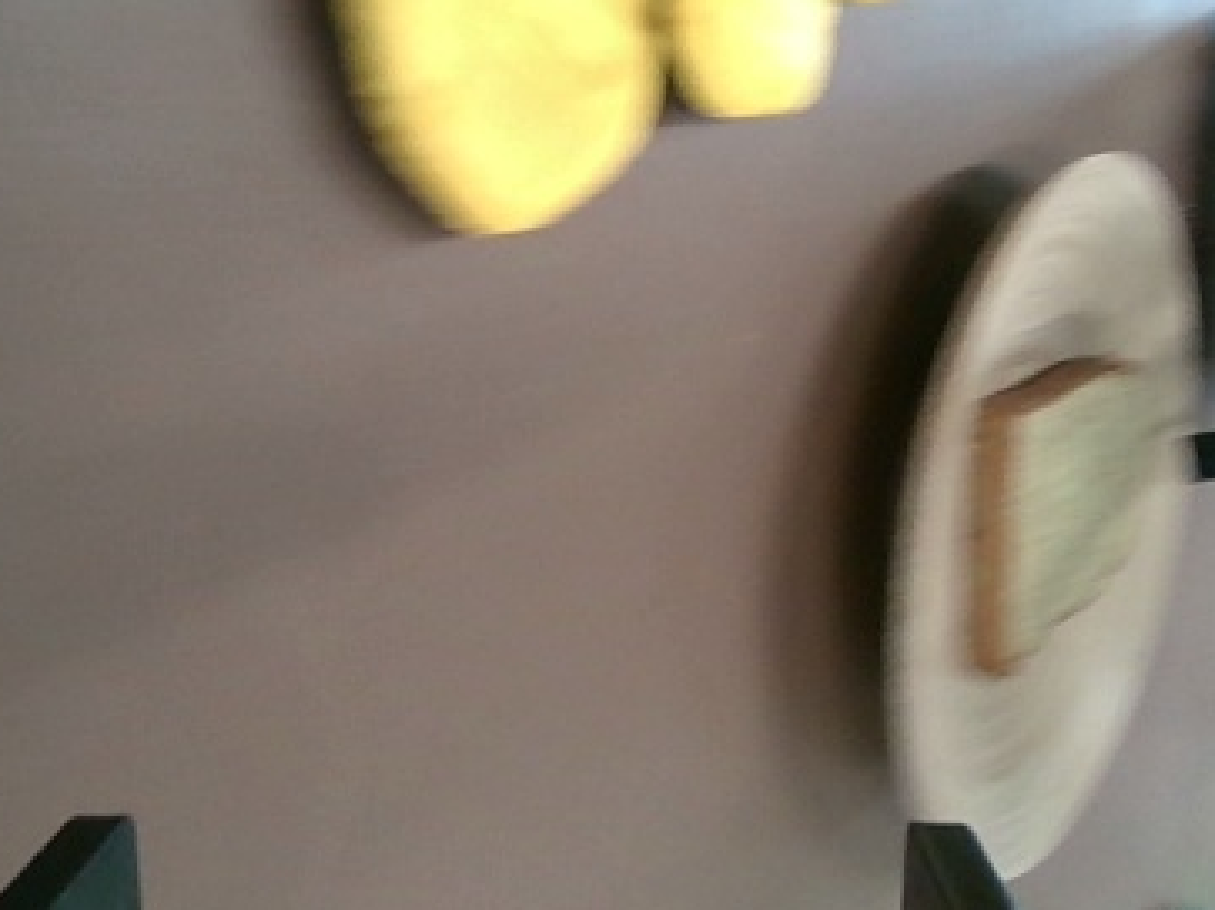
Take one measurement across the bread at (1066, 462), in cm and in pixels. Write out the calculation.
Physical size ≈ 11.3 cm
Edges: (1066, 362), (1066, 617)
Apparent size = 617 − 362 = 255 px
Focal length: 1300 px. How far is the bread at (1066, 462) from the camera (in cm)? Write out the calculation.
Depth = focal length × physical size ÷ apparent size = 1300 × 11.3 ÷ 255 = 57.6 cm
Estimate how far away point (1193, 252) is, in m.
0.79
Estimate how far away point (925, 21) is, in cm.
46.8
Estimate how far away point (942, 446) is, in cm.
45.8
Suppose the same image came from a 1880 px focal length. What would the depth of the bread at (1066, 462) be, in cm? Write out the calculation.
Depth = focal length × physical size ÷ apparent size = 1880 × 11.3 ÷ 255 = 83.3 cm
